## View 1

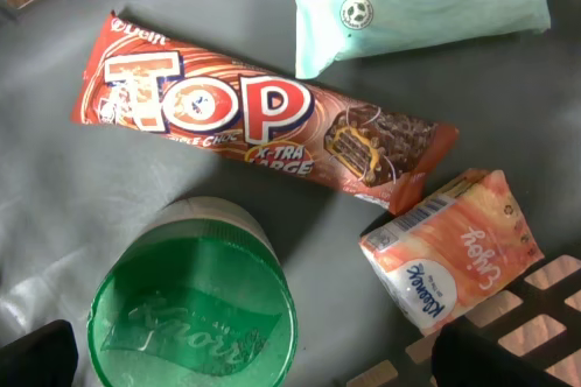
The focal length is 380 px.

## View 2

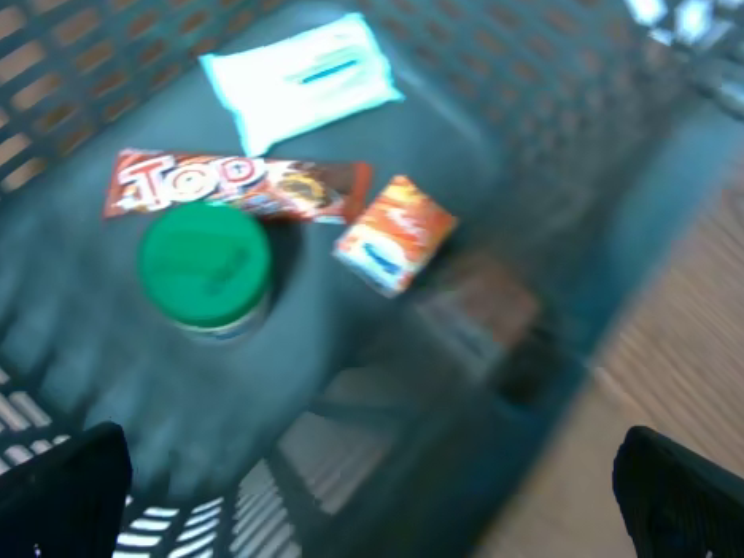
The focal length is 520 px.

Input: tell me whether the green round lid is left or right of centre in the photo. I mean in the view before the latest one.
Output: Left.
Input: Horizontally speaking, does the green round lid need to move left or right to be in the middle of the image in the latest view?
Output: Right.
